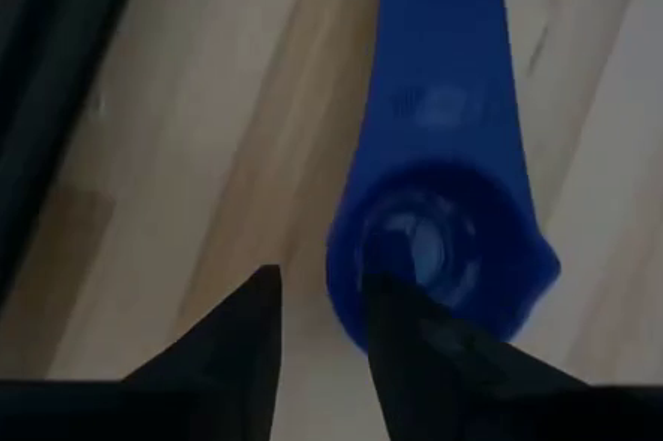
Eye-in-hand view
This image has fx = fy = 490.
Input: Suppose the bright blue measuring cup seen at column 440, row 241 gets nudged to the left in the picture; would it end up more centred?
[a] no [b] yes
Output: [b] yes
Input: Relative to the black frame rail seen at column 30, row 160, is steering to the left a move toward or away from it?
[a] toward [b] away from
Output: [a] toward
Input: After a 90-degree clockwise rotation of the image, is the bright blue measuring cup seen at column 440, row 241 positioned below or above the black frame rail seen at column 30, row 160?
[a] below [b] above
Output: [a] below
